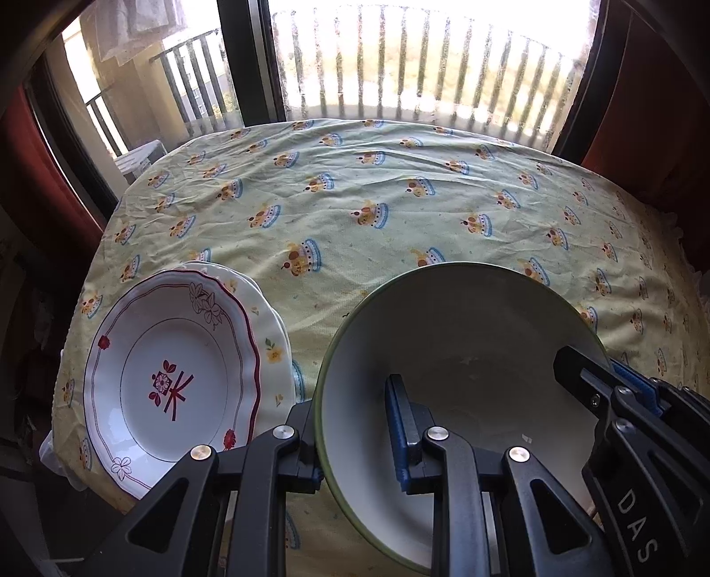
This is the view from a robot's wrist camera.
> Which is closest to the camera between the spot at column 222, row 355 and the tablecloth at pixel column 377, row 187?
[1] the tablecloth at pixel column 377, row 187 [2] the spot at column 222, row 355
2
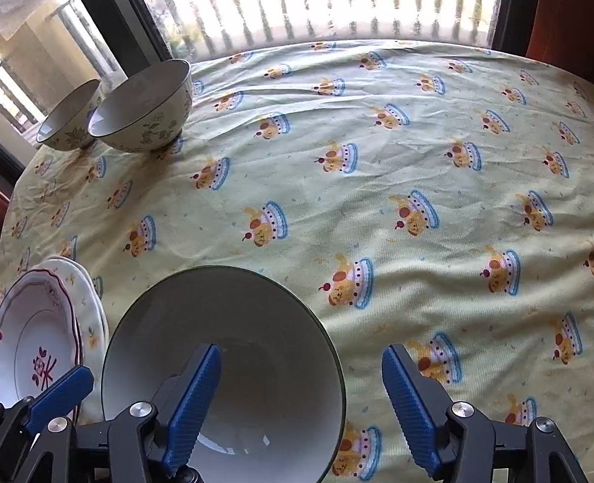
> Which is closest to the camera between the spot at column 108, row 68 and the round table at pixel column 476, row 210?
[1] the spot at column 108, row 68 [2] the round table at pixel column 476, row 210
2
